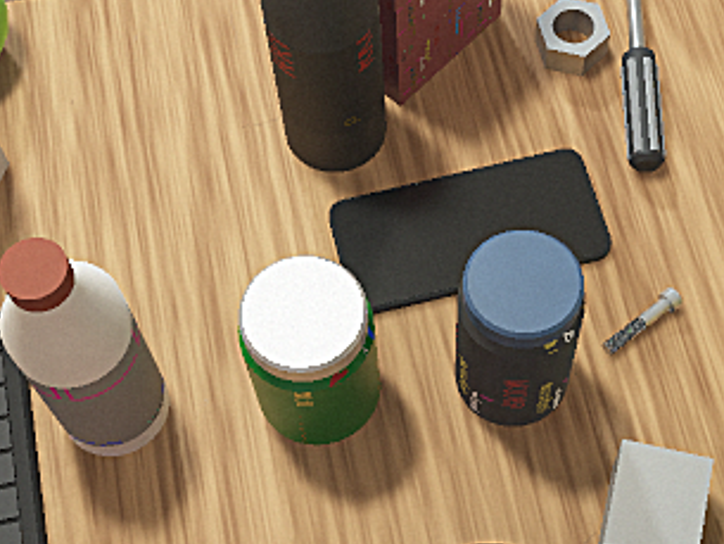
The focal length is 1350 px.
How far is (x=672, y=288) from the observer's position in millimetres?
730

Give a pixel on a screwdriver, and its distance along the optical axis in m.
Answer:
(639, 79), 0.781 m

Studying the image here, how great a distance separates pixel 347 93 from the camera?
0.720 metres

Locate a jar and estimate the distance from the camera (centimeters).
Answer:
(518, 326), 60.9 centimeters

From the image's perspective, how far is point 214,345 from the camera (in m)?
0.741

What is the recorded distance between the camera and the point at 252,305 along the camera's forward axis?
2.094ft

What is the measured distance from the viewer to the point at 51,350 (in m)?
0.605
